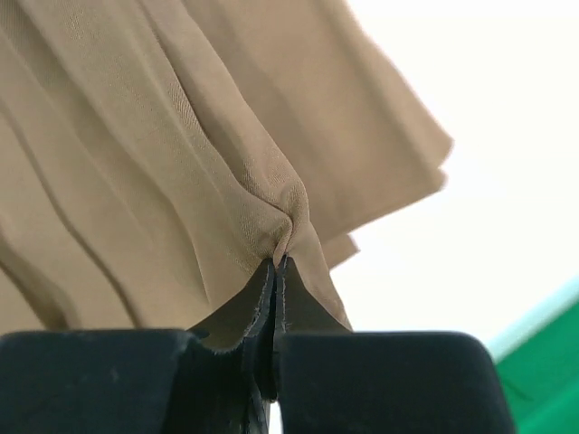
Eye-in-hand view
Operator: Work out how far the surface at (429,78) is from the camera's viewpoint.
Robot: ~23.9 centimeters
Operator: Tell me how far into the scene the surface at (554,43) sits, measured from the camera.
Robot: ~25.1 centimeters
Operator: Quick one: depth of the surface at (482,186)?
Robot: ~26.8 centimeters
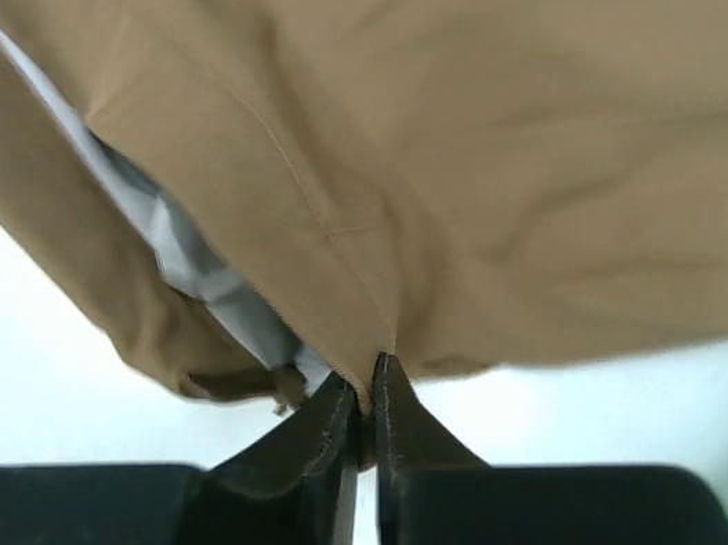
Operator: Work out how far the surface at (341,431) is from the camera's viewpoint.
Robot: ~9.3 centimeters
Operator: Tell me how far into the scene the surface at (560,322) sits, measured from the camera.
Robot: ~25.5 centimeters
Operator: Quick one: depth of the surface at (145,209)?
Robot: ~24.6 centimeters
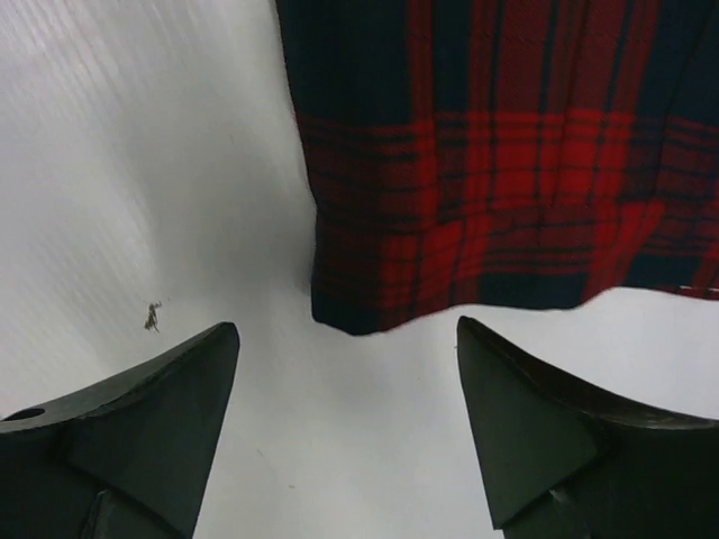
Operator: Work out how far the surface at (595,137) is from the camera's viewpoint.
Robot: ~17.6 centimeters
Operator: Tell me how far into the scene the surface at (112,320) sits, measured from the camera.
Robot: ~16.3 centimeters
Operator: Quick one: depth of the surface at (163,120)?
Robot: ~13.7 centimeters
